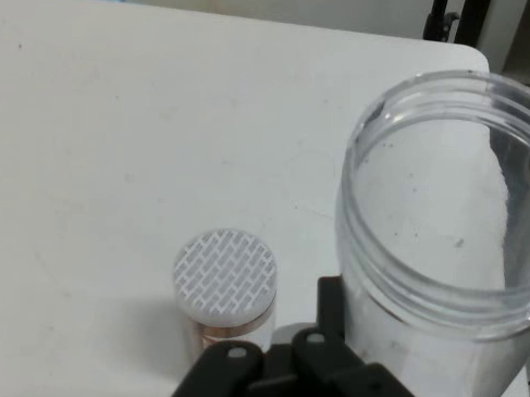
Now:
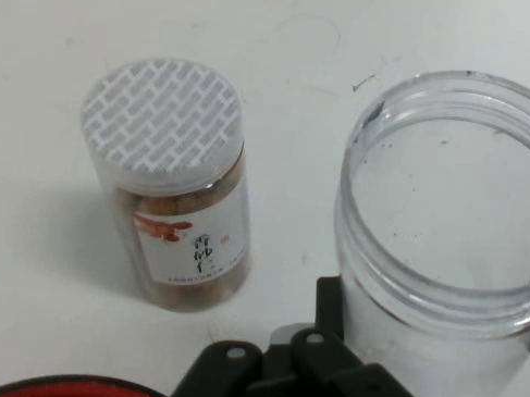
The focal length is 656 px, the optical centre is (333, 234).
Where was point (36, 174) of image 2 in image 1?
[111, 287]
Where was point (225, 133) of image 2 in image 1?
[267, 284]
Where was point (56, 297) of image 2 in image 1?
[132, 384]
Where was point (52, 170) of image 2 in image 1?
[123, 283]
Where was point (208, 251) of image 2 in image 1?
hidden
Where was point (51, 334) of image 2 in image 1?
out of view
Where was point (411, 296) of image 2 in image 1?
moved
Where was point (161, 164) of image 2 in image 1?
[227, 308]
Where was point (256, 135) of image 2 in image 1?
[273, 252]
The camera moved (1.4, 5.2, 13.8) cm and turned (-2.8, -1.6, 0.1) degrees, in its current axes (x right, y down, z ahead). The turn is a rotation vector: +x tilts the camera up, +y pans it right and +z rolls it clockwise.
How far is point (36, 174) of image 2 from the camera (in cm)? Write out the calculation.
Match in image 1: (111, 287)
Lens distortion: small
Without the rotation = (111, 287) rotated by (2.8, 1.6, -0.1) degrees = (132, 255)
Parallax in x = 132 − 36 = 96 px
Pixels from centre = 132 − 333 = -201 px
Depth = (focal length × move right − pixels from centre × move ahead) ÷ parallax = (656 × 1.4 − (-201) × 13.8) ÷ 96 = (918.4 − (-2773.8)) ÷ 96 = 3692.2 ÷ 96 = 38.5 cm
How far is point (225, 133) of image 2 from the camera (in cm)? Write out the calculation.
Match in image 1: (267, 284)
Lens distortion: small
Without the rotation = (267, 284) rotated by (2.8, 1.6, -0.1) degrees = (286, 252)
Parallax in y = 252 − 133 = 119 px
Pixels from centre = 252 − 234 = 18 px
Depth = (focal length × move down − pixels from centre × move ahead) ÷ parallax = (656 × 5.2 − 18 × 13.8) ÷ 119 = (3411.2 − 248.4) ÷ 119 = 3162.8 ÷ 119 = 26.6 cm
